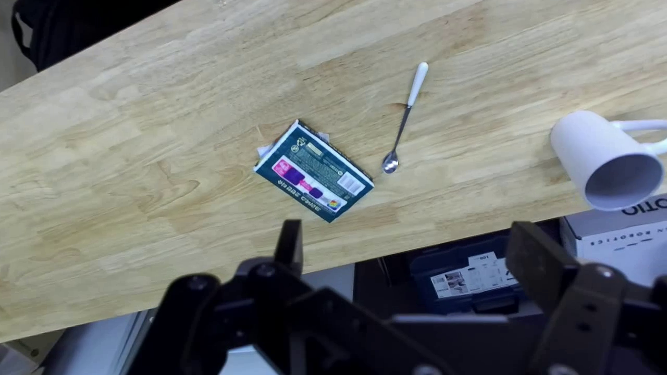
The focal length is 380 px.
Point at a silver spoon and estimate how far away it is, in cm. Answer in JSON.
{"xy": [404, 120], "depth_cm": 55.3}
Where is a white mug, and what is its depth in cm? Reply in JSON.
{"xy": [578, 151], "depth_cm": 47.5}
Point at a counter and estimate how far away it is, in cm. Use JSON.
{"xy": [131, 183], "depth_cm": 67.2}
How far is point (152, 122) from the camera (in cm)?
59.8
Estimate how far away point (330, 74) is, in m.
0.527
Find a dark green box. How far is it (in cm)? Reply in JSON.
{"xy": [312, 172], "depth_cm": 58.8}
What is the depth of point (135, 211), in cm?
71.1
